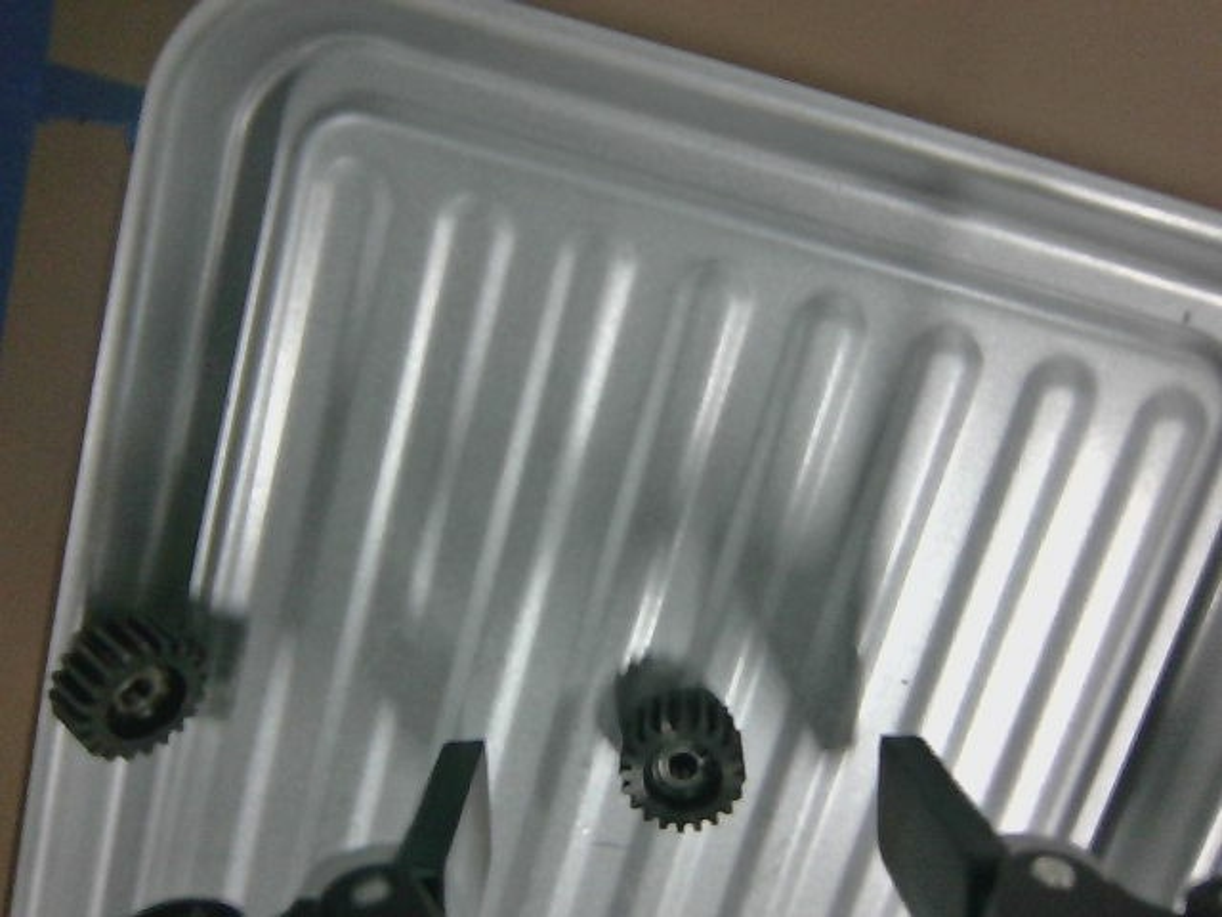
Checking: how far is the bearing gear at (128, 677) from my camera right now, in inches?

Approximately 5.6in.

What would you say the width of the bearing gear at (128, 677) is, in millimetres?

Close to 21mm.

